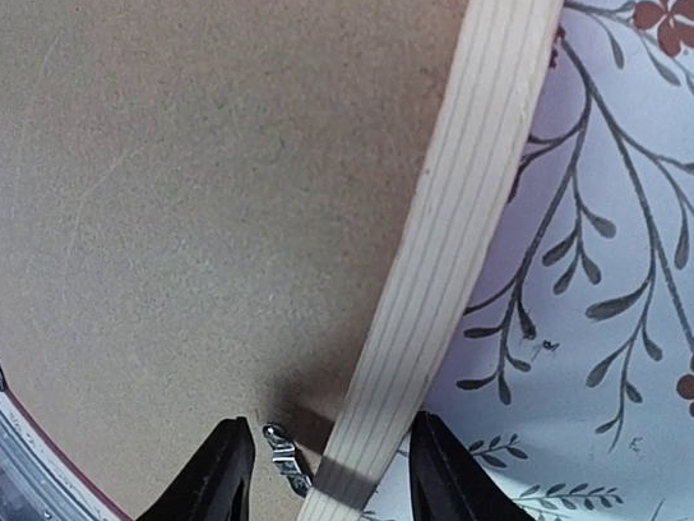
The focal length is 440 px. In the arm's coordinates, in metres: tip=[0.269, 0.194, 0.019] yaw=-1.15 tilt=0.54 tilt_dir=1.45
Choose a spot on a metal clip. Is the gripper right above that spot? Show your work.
Metal clip: pixel (287, 459)
Going straight down, the gripper lands at: (328, 437)
Gap right in the picture ≈ -0.013 m
Gap up in the picture ≈ -0.014 m
Picture right, in the arm's axes = (cos(yaw), sin(yaw)) = (cos(-1.15), sin(-1.15)) = (0.408, -0.913)
Picture up, in the arm's axes = (-sin(yaw), cos(yaw)) = (0.913, 0.408)
Move = gap right × picture right + gap up × picture up = -0.013 × (0.408, -0.913) + (-0.014) × (0.913, 0.408) = (-0.018, 0.006) m
New position = tip + move = (0.269, 0.194) + (-0.018, 0.006) = (0.251, 0.200) m
Distance to move = √((-0.018)² + 0.006²) = 0.019 m
Lined up (within 0.02 m)? 0.019 < 0.02, so yes
